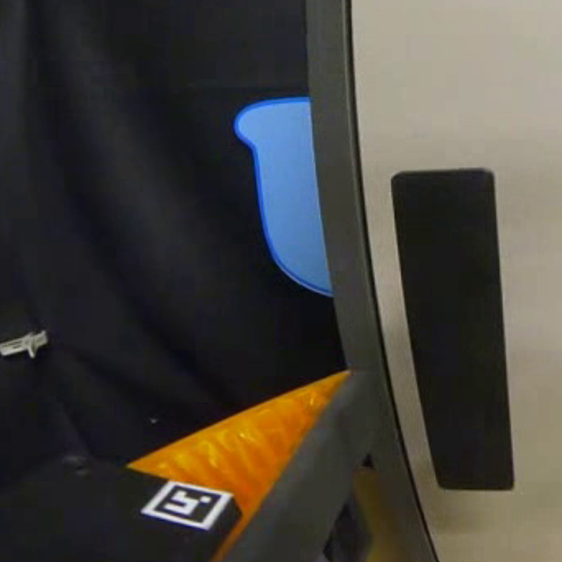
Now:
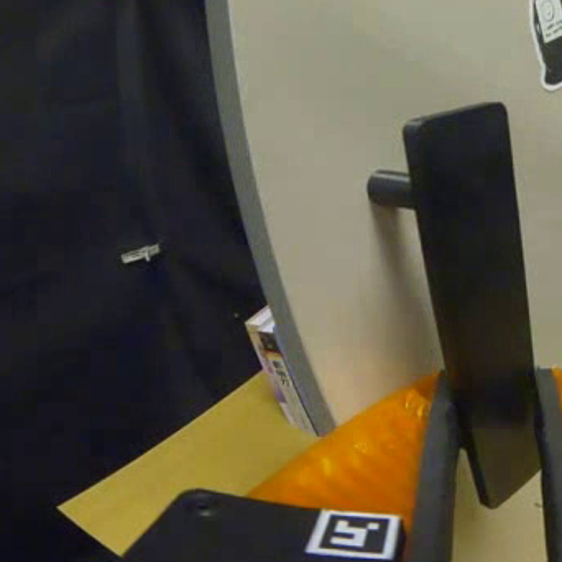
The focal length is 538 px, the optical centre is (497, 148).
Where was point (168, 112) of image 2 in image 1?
[52, 153]
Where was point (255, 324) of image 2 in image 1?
hidden
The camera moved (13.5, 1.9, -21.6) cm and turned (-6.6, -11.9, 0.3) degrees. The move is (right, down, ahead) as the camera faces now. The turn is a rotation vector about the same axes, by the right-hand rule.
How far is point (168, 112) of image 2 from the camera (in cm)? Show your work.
In image 1: (52, 153)
Lens distortion: too large to triangulate
Depth ~ 94.3 cm
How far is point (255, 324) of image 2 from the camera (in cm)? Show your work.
In image 1: hidden, so can't triangulate
Depth ~ 62.2 cm
